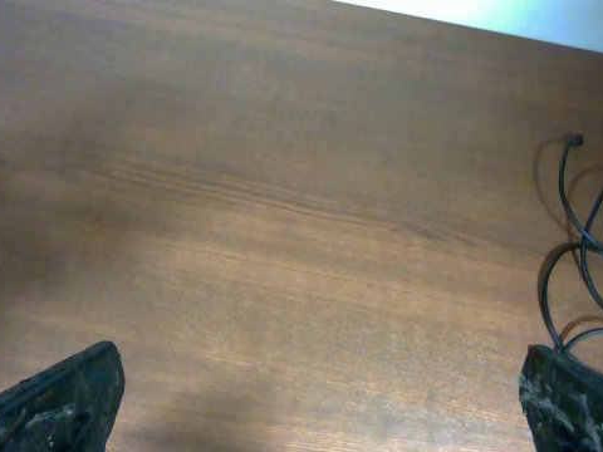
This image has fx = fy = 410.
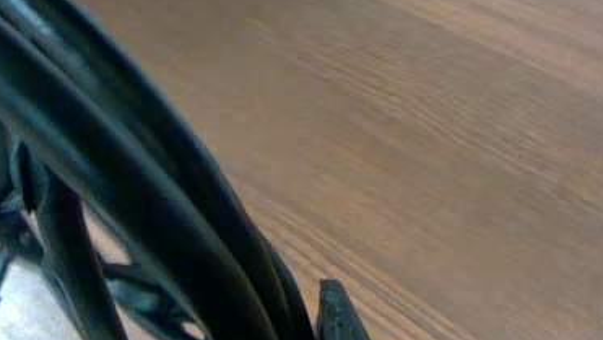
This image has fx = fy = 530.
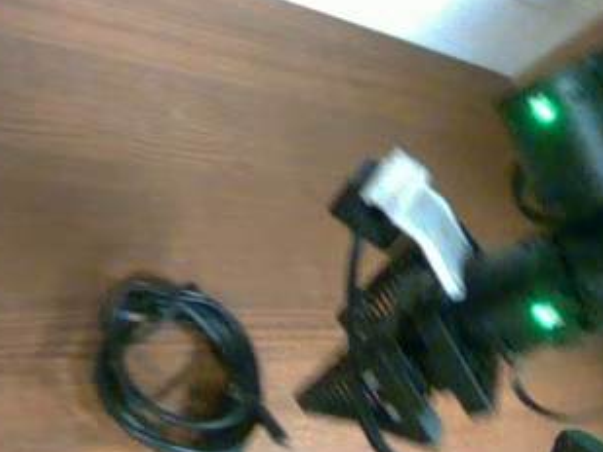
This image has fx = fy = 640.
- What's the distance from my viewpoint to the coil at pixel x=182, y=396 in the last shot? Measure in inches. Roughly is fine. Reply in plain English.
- Close to 18 inches.
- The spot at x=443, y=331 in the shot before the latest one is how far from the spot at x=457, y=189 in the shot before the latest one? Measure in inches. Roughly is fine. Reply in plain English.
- Estimated: 5 inches.
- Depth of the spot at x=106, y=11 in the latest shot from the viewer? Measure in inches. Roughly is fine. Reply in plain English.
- I'd estimate 23 inches.
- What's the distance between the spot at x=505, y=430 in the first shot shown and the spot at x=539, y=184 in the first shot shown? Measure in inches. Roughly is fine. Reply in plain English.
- About 13 inches, straight-line.
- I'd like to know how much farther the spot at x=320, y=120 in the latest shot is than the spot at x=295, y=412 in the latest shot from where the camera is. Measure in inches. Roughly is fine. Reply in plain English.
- 8 inches more distance.
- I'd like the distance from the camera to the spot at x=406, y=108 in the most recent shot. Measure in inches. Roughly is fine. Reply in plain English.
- Close to 33 inches.
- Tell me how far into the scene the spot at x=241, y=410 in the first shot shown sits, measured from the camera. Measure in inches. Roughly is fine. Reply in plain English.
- Around 15 inches.
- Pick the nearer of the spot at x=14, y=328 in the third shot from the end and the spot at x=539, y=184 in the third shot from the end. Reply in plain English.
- The spot at x=14, y=328 in the third shot from the end, I think.
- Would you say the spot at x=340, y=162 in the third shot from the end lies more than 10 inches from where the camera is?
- Yes
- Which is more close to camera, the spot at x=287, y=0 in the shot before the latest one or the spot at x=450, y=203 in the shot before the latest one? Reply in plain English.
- the spot at x=450, y=203 in the shot before the latest one
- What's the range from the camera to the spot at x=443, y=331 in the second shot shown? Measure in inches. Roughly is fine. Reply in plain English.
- 17 inches or so.
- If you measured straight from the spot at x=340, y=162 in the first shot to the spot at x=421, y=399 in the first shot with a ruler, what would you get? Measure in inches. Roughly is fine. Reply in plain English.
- 12 inches or so.
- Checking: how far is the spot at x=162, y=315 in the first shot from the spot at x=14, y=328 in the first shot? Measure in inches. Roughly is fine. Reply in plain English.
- Roughly 6 inches.
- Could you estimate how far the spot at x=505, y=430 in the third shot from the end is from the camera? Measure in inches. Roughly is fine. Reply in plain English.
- The spot at x=505, y=430 in the third shot from the end sits about 15 inches away.
